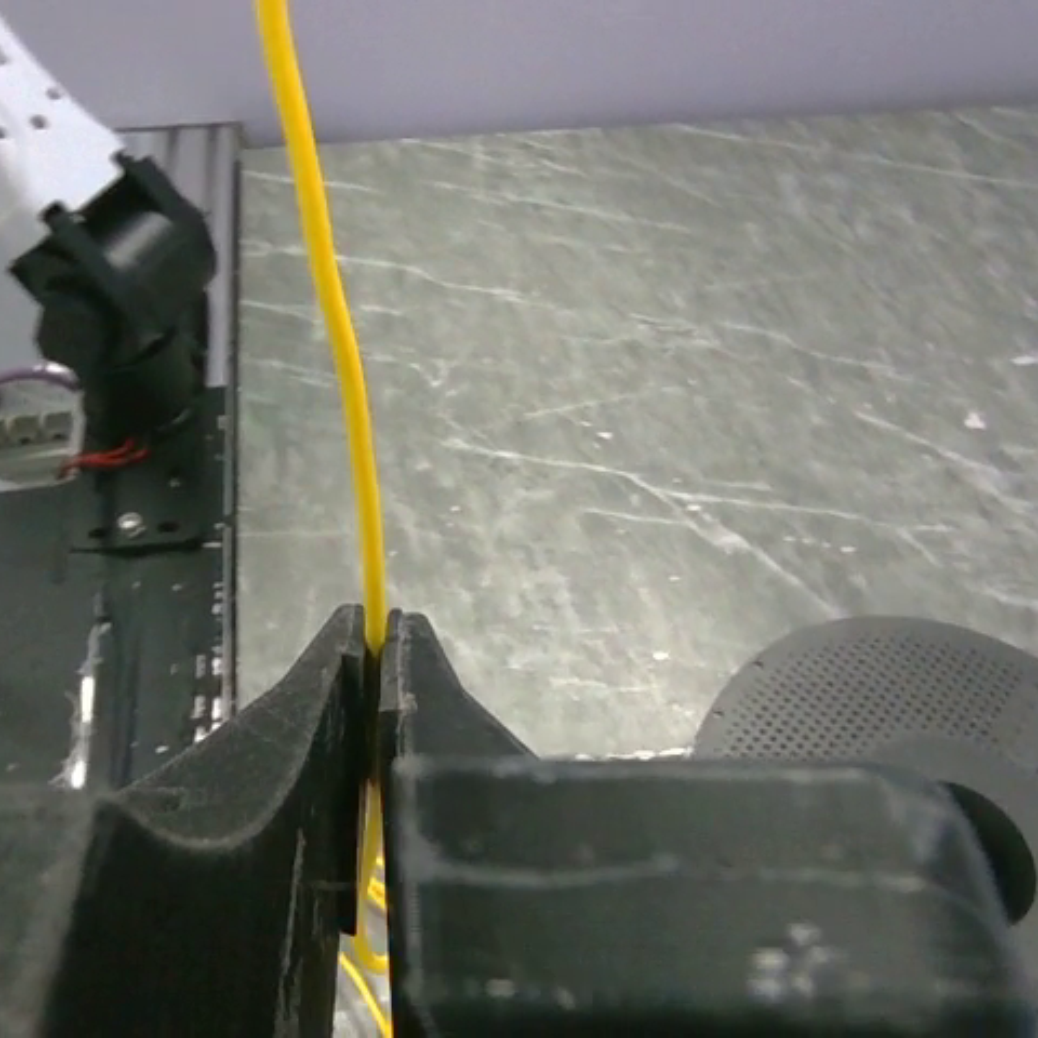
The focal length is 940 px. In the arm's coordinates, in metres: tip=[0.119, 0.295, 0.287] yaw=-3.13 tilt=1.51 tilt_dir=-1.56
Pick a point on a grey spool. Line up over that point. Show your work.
Grey spool: pixel (909, 693)
Where the gripper would land: (400, 983)
Offset right in the image ≈ 0.206 m
Offset up in the image ≈ 0.095 m
Image right, in the arm's axes = (cos(yaw), sin(yaw)) = (cos(-3.13), sin(-3.13)) = (-1.000, -0.012)
Image up, in the arm's axes = (-sin(yaw), cos(yaw)) = (0.012, -1.000)
Move = offset right × image right + offset up × image up = 0.206 × (-1.000, -0.012) + 0.095 × (0.012, -1.000) = (-0.205, -0.097) m
Target = tip + move = (0.119, 0.295) + (-0.205, -0.097) = (-0.086, 0.198) m
Length of the move = √((-0.205)² + (-0.097)²) = 0.227 m
Lined up already (within 0.02 m)? 0.227 ≥ 0.02, so no
